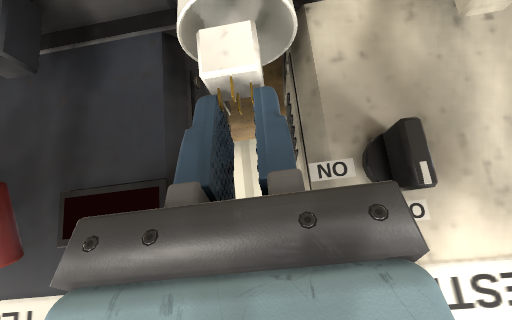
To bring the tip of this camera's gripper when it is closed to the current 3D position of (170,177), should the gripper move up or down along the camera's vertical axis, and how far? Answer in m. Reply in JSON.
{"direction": "down", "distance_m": 0.033}

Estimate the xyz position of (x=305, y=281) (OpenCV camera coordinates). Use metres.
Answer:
(0.011, 0.027, 0.054)

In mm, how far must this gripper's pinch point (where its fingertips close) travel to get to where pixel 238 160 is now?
500

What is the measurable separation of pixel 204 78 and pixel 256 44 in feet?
0.091

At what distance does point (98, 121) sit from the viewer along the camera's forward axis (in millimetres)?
169

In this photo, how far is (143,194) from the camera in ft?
0.496

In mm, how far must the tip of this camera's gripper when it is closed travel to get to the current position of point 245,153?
511

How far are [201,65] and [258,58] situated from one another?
0.084 feet

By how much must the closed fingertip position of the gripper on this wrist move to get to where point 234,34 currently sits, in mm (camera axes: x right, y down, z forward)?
(-2, -35, -21)

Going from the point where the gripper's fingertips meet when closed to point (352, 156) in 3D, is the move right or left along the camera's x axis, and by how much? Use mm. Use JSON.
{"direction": "right", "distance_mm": 65}

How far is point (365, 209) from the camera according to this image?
62mm

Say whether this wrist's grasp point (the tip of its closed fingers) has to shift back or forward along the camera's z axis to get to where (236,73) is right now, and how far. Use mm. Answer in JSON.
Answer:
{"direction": "back", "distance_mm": 22}

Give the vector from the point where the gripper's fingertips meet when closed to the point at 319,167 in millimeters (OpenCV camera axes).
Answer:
(45, 26, 14)

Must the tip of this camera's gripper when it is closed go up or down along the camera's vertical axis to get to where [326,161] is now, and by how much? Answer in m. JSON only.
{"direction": "down", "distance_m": 0.022}

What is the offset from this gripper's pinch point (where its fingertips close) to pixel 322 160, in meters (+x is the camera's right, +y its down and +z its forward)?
(0.048, 0.022, 0.020)

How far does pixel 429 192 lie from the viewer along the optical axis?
5.28 inches

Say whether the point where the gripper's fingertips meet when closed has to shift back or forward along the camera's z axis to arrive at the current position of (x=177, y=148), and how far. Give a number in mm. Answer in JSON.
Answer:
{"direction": "forward", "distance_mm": 34}

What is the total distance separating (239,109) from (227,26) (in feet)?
0.123

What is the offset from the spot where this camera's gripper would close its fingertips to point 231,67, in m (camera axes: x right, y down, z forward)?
(-0.003, -0.019, -0.024)

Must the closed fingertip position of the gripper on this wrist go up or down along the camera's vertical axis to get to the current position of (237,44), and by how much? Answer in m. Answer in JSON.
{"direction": "up", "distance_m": 0.030}
